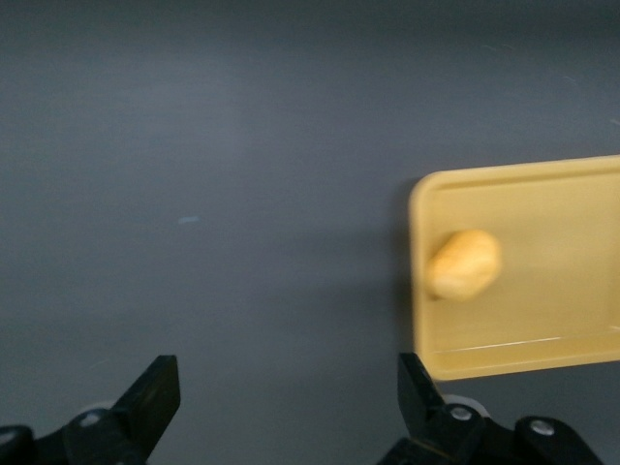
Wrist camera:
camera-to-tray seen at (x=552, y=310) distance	19.3 inches
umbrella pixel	not in view
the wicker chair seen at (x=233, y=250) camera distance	wicker chair not found
